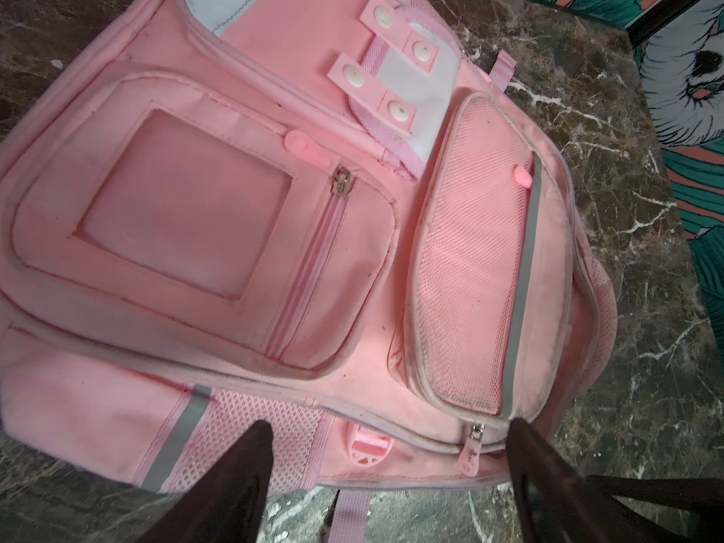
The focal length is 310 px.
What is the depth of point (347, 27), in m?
0.200
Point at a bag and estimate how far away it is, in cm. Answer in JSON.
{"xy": [269, 225], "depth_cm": 15.9}
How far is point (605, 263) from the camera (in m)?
0.405
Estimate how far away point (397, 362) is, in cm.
17.8
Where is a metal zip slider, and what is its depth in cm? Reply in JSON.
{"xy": [342, 177], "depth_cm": 17.3}
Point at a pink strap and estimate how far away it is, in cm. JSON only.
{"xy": [351, 505], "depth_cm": 22.9}
